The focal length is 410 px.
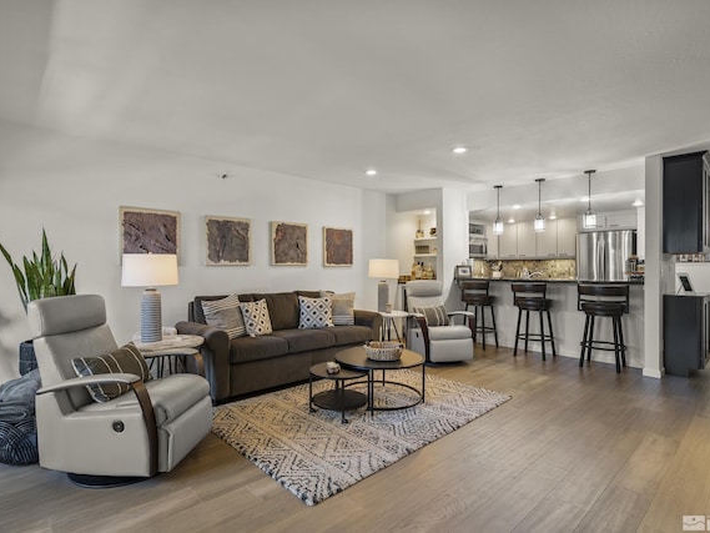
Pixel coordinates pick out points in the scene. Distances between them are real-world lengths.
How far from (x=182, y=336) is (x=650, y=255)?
496cm

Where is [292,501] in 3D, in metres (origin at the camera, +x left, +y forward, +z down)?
(0.33, 2.16, 1.24)

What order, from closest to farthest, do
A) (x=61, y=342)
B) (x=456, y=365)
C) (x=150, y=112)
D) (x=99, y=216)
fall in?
(x=61, y=342) < (x=150, y=112) < (x=99, y=216) < (x=456, y=365)

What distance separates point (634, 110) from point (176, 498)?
4.11 m

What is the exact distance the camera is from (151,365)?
404 centimetres

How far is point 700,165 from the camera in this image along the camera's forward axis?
438 centimetres

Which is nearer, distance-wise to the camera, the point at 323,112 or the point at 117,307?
the point at 323,112

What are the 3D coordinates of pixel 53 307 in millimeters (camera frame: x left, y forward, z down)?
(1877, 2498, 256)

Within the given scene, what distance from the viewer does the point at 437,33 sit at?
2138 mm

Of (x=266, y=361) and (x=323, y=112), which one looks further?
(x=266, y=361)

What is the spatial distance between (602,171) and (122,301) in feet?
19.2

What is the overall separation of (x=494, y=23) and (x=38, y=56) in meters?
2.58

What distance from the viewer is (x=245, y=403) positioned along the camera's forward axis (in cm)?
364

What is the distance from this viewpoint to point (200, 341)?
11.1ft

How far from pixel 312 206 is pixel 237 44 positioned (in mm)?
3542

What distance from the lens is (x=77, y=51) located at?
2307 mm

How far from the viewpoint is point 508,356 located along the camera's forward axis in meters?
5.59

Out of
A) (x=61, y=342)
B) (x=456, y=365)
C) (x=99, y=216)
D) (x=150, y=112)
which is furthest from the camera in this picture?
(x=456, y=365)

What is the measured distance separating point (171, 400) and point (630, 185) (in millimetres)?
5556

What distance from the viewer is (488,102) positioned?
3.08m

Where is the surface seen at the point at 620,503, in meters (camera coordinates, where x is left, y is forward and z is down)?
(-1.38, 2.16, 1.23)

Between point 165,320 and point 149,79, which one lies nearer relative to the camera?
point 149,79

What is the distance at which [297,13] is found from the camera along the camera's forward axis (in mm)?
1947
